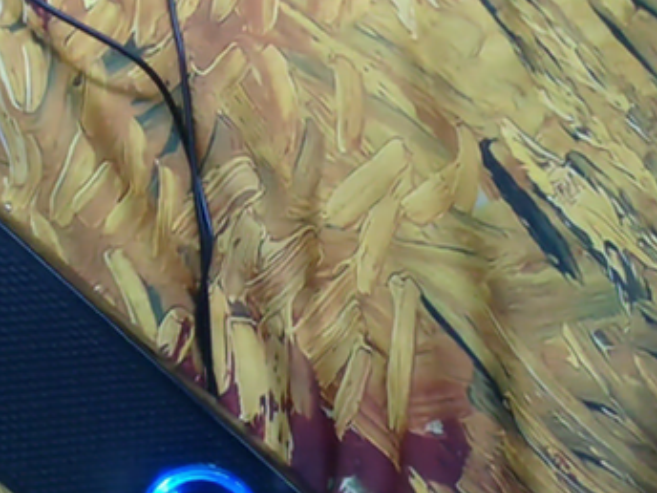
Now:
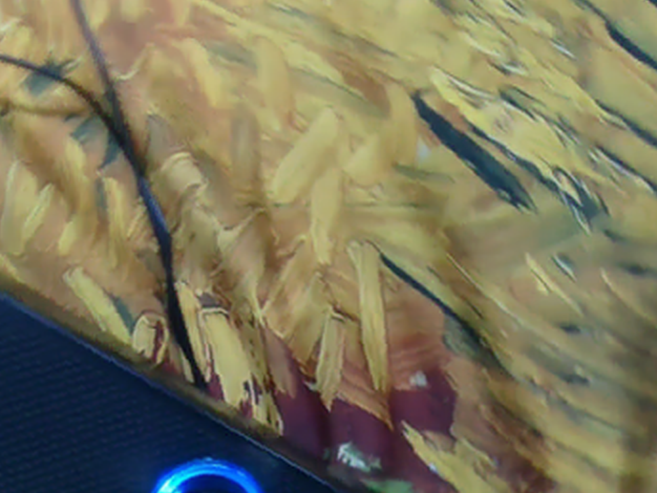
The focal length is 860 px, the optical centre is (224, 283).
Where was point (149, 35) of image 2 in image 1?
[234, 35]
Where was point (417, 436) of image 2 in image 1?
[422, 484]
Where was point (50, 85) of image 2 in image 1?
[127, 65]
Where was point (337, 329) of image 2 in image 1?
[363, 360]
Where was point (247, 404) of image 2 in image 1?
[261, 418]
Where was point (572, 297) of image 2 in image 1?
[600, 374]
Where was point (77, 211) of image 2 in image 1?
[129, 193]
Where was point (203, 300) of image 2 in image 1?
[234, 308]
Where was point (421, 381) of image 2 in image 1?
[437, 429]
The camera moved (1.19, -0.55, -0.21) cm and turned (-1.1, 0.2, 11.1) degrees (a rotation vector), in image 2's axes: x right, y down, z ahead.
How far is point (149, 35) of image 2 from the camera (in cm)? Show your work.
Match in image 1: (234, 35)
Lens distortion: small
With the camera's turn undone = (234, 35) rotated by (1.1, -0.2, -11.1) degrees = (181, 20)
Shift in x = 181 - 149 = 32 px
Pixels from centre = 181 - 224 = -43 px
Depth = (focal length · move right - pixels from centre · move ahead) / shift = (860 · 1.19 - (-43) · (-0.21)) / 32 = (1023.4 - 9.03) / 32 = 1014.37 / 32 = 31.7 cm
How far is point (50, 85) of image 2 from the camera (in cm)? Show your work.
Match in image 1: (127, 65)
Lens distortion: small
With the camera's turn undone = (127, 65) rotated by (1.1, -0.2, -11.1) degrees = (82, 71)
Shift in x = 82 - 50 = 32 px
Pixels from centre = 82 - 224 = -142 px
Depth = (focal length · move right - pixels from centre · move ahead) / shift = (860 · 1.19 - (-142) · (-0.21)) / 32 = (1023.4 - 29.82) / 32 = 993.58 / 32 = 31.0 cm
